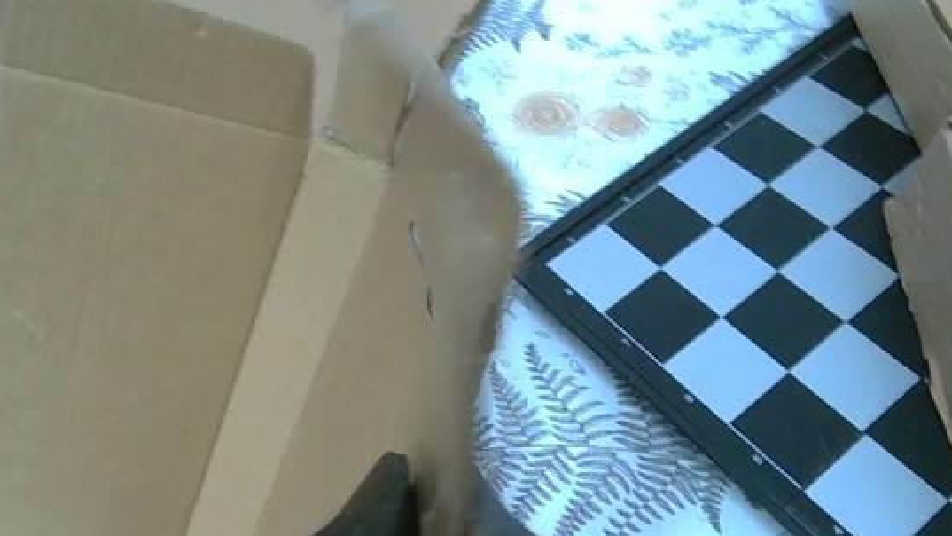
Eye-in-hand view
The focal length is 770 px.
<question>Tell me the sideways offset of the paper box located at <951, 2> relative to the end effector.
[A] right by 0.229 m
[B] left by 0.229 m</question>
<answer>A</answer>
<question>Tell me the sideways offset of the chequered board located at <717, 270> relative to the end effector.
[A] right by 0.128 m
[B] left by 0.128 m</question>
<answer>A</answer>
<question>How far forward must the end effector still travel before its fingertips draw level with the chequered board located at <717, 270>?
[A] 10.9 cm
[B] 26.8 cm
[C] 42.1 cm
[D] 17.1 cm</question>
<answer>D</answer>
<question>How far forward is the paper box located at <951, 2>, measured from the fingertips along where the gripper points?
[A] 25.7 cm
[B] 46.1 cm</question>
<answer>A</answer>
